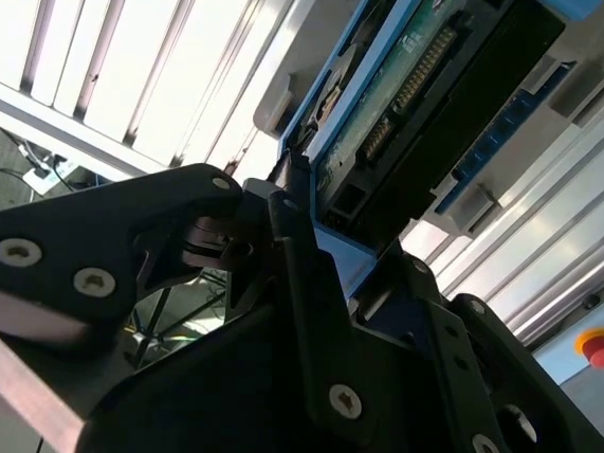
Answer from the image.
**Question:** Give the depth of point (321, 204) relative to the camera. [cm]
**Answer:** 13.2 cm from the camera.

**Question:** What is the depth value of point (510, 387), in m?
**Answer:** It's roughly 0.101 m from the lens.

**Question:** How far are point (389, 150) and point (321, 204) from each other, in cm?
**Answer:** Just about 2.8 cm.

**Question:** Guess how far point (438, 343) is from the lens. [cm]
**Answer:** Close to 8.9 cm.

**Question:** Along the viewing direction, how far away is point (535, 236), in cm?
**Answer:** Looks like 37.6 cm.

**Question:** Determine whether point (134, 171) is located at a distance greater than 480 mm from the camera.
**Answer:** no

